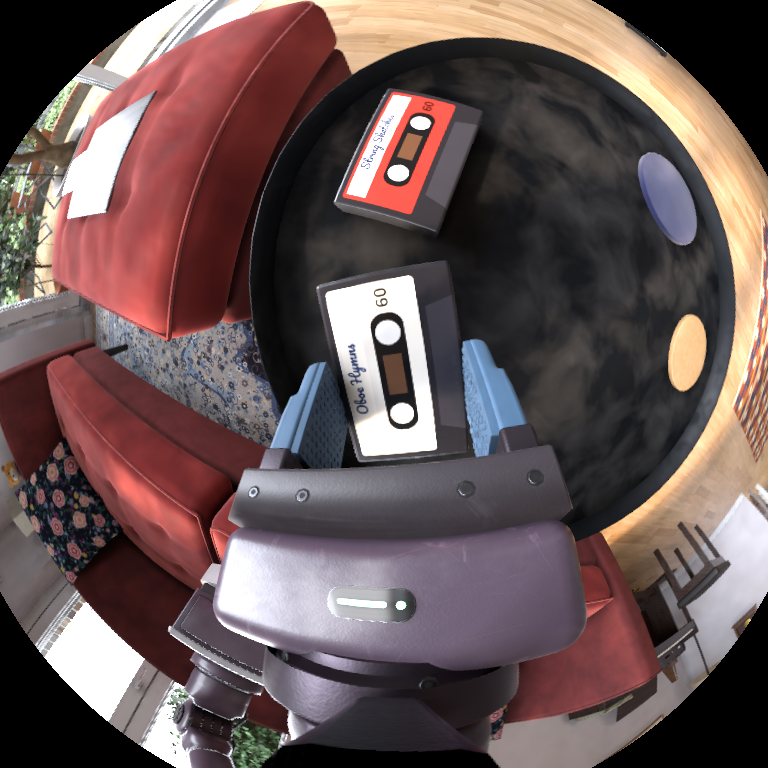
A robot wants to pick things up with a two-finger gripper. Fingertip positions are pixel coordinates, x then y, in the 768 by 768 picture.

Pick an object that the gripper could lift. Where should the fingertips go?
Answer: [[351, 147], [477, 181]]

